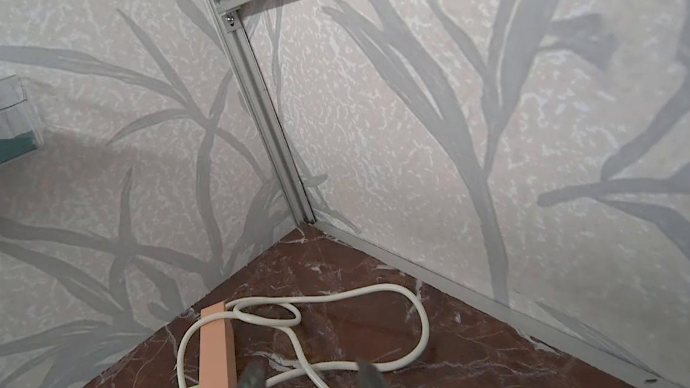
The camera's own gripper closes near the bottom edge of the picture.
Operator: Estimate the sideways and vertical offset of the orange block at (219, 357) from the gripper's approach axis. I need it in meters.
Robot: 0.102m left, then 0.311m down
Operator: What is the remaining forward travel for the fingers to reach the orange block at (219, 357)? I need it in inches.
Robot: 9.7in
